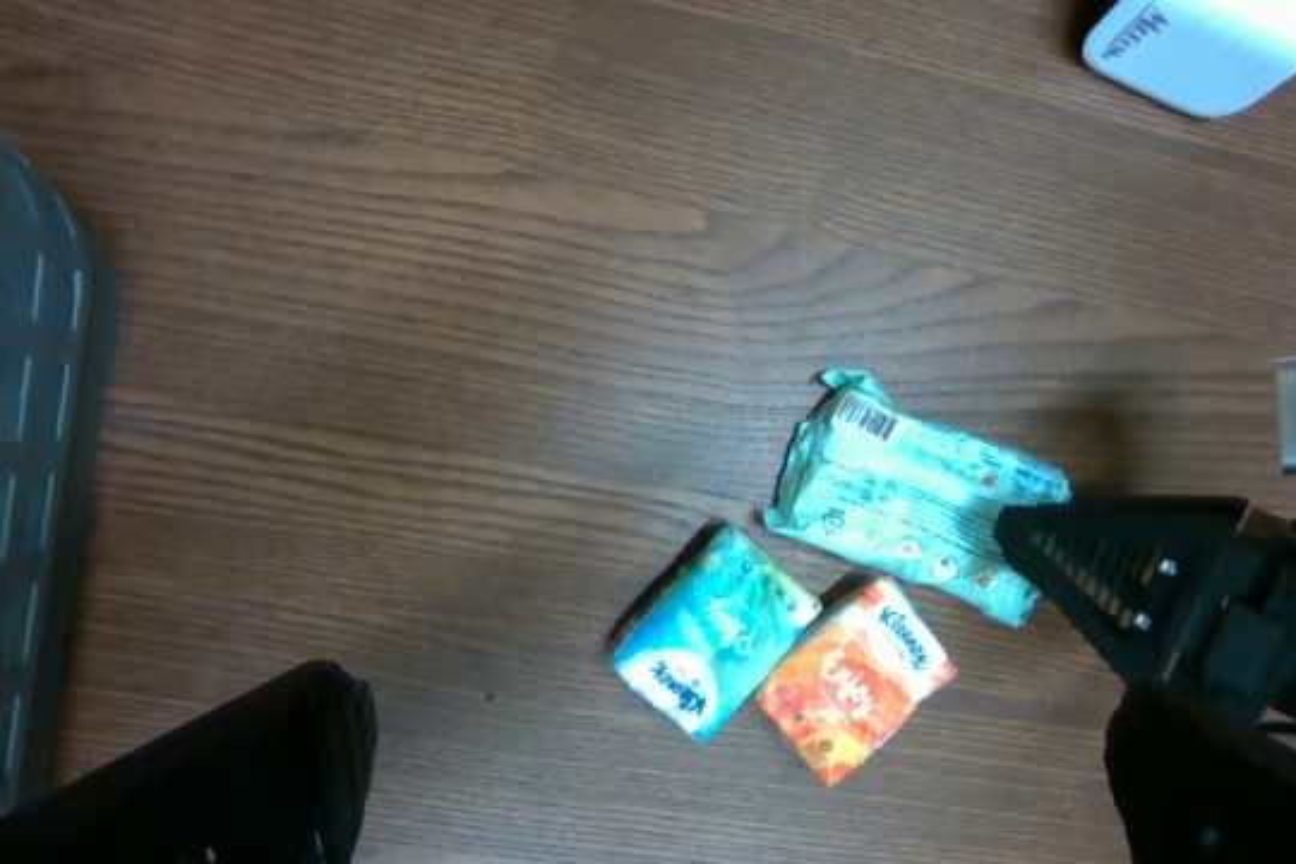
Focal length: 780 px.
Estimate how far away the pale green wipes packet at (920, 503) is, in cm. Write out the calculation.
True size: about 6.6 cm
Endpoints: (892, 575), (950, 430)
Apparent size = sqrt((950 - 892)^2 + (575 - 430)^2) = 156 px
Depth = focal length * true size / apparent size = 780 * 6.6 / 156 = 33.0 cm
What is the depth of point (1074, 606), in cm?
28.4
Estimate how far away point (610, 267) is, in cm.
33.4
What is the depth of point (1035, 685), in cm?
36.3
